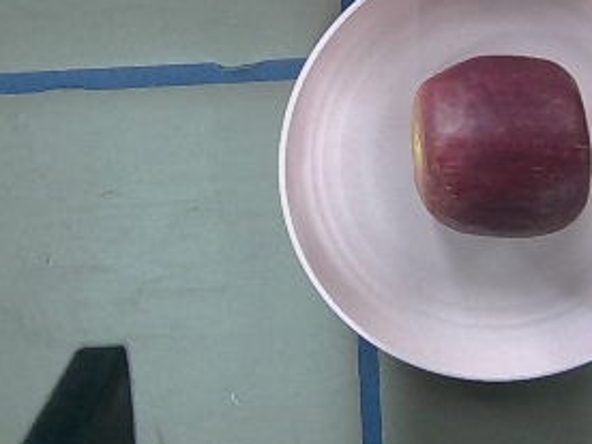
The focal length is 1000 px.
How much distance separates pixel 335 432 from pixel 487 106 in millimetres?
203

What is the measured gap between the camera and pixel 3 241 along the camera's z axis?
1.615 ft

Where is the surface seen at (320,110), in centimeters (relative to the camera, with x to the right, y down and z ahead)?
(1.1, -5.0, 44.9)

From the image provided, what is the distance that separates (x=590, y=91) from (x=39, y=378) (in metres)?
0.300

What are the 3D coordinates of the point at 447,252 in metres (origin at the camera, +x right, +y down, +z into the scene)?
(0.071, 0.014, 0.473)

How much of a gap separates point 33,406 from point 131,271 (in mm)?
87

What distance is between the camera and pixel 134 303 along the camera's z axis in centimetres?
49.7

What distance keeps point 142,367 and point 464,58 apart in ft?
0.712

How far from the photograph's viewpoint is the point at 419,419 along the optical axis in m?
0.506

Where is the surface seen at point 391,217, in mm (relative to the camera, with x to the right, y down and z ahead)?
(45, -2, 470)

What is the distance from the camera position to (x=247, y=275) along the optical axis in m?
0.490

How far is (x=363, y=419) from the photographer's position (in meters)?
0.508

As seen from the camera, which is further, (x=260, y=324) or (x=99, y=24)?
(x=260, y=324)

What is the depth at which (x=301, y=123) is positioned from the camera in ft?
1.462

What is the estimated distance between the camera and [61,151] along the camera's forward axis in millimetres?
478

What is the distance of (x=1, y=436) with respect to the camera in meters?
0.521

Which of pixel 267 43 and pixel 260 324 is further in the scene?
pixel 260 324

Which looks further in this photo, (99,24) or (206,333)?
(206,333)

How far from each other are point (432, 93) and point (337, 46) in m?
0.056

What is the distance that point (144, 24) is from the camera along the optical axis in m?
0.459

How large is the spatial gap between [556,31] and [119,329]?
25.2 centimetres
